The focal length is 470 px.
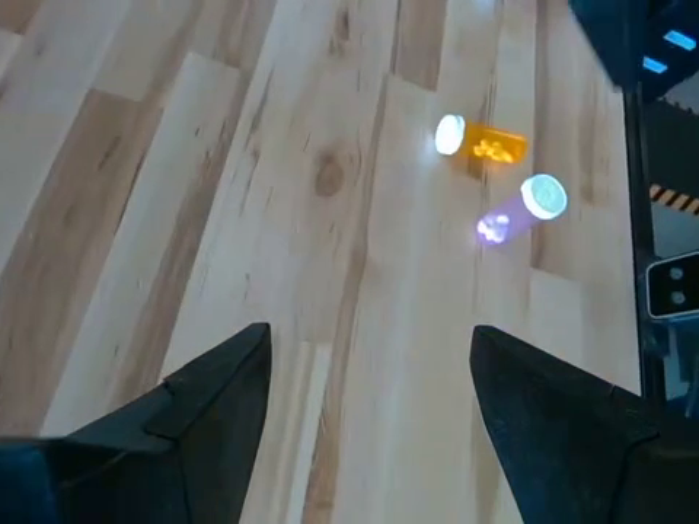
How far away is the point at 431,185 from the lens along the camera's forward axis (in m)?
0.337

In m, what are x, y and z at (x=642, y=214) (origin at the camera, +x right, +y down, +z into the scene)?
(0.245, -0.040, 0.397)

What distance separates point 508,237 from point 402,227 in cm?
8.0

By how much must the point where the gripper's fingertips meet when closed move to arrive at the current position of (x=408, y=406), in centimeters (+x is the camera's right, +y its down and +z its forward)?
(2.8, 6.7, 17.3)

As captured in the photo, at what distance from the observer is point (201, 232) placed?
274 mm

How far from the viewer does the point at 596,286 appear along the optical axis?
35.8cm

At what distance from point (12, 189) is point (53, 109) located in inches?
2.14

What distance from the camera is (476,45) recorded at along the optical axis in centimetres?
39.7

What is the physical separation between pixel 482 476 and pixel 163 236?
0.237 meters

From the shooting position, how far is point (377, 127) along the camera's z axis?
338 millimetres

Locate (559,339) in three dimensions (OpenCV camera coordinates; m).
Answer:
(0.147, 0.055, 0.332)

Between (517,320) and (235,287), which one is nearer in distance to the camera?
(235,287)

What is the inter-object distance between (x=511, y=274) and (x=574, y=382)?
0.272 meters

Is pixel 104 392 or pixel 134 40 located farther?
pixel 134 40

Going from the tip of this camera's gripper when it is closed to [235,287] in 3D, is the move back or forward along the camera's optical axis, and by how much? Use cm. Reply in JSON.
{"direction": "forward", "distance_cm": 16.1}

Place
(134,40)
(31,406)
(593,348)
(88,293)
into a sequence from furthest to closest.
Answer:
1. (593,348)
2. (134,40)
3. (88,293)
4. (31,406)

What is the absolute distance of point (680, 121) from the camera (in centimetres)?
189.1

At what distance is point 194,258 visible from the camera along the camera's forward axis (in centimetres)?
26.8

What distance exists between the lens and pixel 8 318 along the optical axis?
229 millimetres

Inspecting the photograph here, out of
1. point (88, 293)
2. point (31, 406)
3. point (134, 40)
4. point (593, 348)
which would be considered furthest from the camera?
point (593, 348)

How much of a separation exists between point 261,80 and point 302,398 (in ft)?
0.687

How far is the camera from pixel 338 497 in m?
0.255

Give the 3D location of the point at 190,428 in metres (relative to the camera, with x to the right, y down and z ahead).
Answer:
(-0.021, 0.022, 0.060)

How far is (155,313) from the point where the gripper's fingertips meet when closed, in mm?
182

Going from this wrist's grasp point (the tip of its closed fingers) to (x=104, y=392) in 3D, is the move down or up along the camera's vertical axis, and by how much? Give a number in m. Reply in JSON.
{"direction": "down", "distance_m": 0.046}

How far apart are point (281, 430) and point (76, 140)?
202mm

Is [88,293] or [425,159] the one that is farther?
[425,159]
